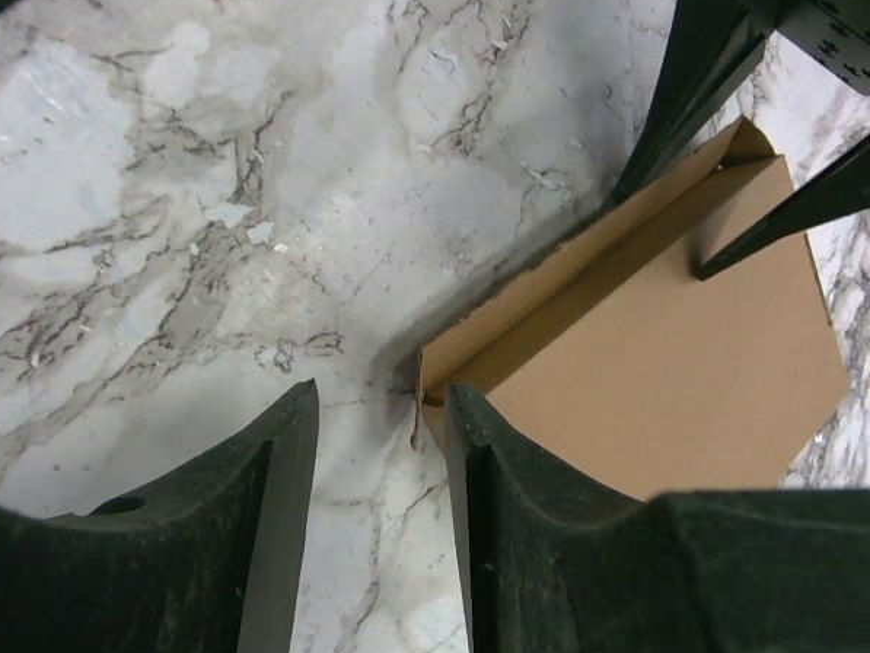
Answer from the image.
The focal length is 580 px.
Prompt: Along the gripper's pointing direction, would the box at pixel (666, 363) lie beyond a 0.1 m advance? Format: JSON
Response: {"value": false}

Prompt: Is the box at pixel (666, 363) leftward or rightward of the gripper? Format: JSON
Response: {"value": "right"}

